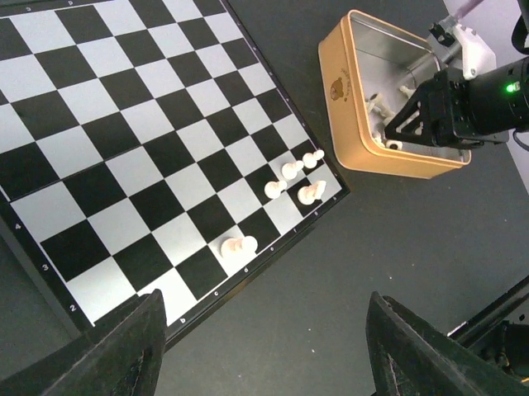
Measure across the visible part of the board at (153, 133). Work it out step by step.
Actual size ≈ 27.1 cm
Endpoints: (8, 228), (264, 61)
Size in pixels = √((264 − 8)² + (228 − 61)²) = 306 px
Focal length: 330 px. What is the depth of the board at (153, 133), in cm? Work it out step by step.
Depth = focal length × actual size / size in pixels = 330 × 27.1 / 306 = 29.2 cm
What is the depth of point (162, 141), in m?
0.267
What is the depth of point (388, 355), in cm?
7.9
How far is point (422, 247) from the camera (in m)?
0.407
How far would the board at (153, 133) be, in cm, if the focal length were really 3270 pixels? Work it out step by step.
Depth = focal length × actual size / size in pixels = 3270 × 27.1 / 306 = 289.6 cm
